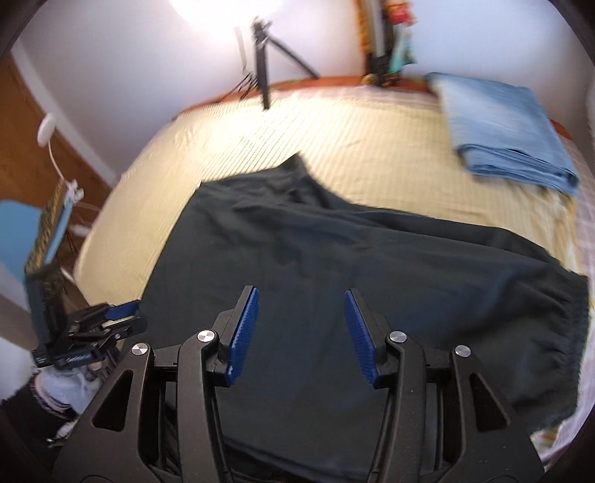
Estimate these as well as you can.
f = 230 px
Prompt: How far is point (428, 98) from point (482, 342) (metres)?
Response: 0.395m

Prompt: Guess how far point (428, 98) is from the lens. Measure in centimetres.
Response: 31.5cm

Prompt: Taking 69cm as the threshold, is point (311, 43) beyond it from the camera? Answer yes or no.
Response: No

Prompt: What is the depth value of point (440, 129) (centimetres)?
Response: 26.2cm

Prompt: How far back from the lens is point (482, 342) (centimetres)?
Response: 11.9cm

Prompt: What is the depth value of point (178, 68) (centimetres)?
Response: 48.7cm

